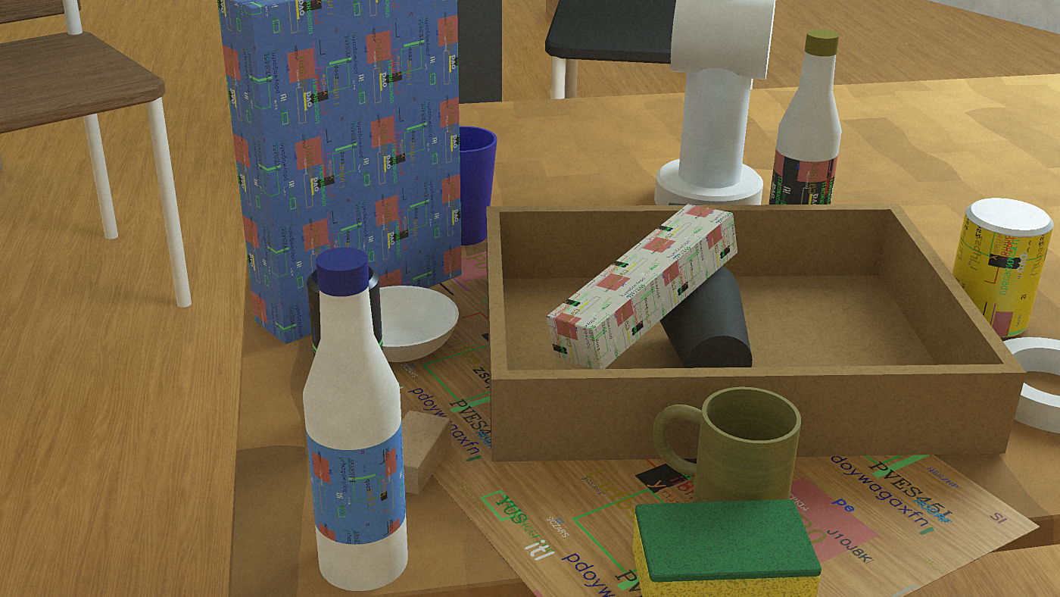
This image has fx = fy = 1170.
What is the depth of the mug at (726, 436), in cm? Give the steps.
Real span ≈ 8.1 cm
Opposite edges: (725, 389), (729, 501)
Span in the image = √((729 − 725)² + (501 − 389)²) = 112 px
Distance = focal length × real span ÷ span in the image = 1170 × 8.1 ÷ 112 = 84.6 cm
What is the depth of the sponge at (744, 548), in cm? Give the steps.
Real span ≈ 11.6 cm
Opposite edges: (632, 548), (812, 548)
Span in the image = 812 − 632 = 180 px
Distance = focal length × real span ÷ span in the image = 1170 × 11.6 ÷ 180 = 75.4 cm
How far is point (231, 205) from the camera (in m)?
2.754
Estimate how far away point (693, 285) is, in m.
0.975
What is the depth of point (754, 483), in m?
0.800
